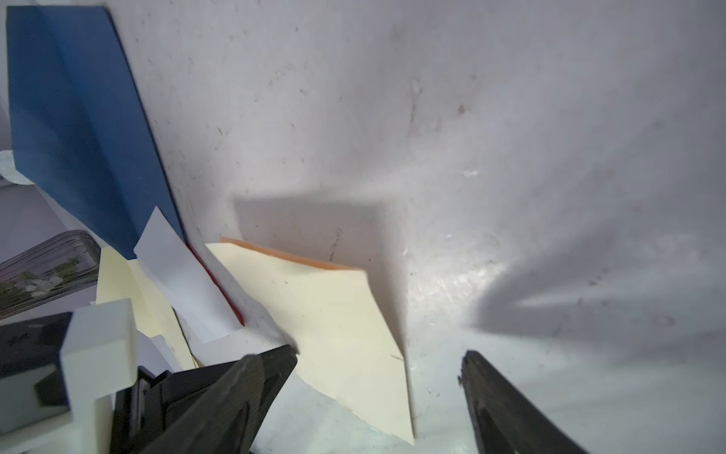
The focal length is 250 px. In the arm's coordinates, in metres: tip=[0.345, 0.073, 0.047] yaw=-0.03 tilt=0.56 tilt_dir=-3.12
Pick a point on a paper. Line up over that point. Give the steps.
Paper: pixel (172, 268)
Going straight down, the gripper lands at: (398, 305)
Error right in the image ≈ -0.254 m
Error up in the image ≈ -0.083 m (as if seen from straight overhead; perspective puts the point's pixel above the landing spot)
Image right, in the arm's axes = (cos(yaw), sin(yaw)) = (cos(-0.03), sin(-0.03)) = (1.000, -0.030)
Image up, in the arm's axes = (-sin(yaw), cos(yaw)) = (0.030, 1.000)
Move = error right · image right + error up · image up = -0.254 · (1.000, -0.030) + (-0.083) · (0.030, 1.000) = (-0.256, -0.075) m
New position = tip + move = (0.345, 0.073) + (-0.256, -0.075) = (0.089, -0.002) m
Distance to move = √((-0.256)² + (-0.075)²) = 0.267 m
Lined up before moving (within 0.02 m)? 0.267 ≥ 0.02, so no
